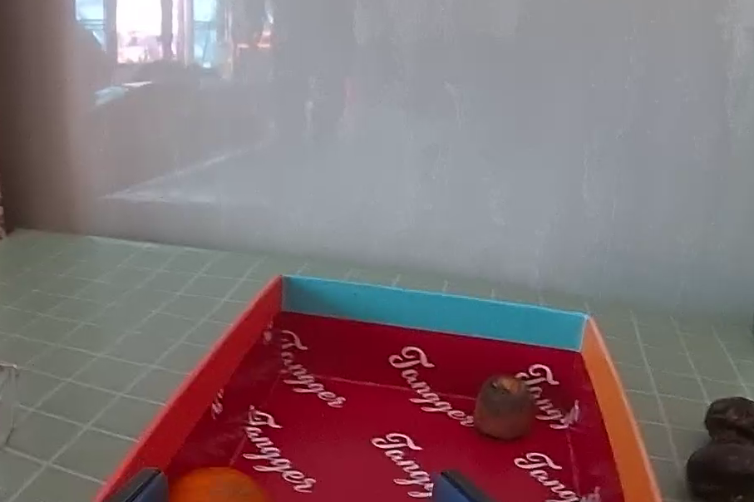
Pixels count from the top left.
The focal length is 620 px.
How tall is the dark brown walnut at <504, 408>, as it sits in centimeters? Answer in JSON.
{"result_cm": 2.7}

